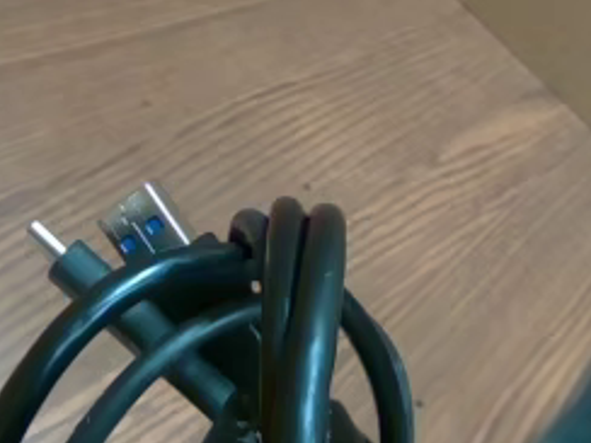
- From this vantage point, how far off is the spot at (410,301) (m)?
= 0.561
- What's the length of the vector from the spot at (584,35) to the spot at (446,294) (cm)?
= 37.9
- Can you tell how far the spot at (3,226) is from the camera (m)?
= 0.445
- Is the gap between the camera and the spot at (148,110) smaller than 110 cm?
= Yep
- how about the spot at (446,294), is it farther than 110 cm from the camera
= Nope
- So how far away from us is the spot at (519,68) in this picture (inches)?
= 33.4
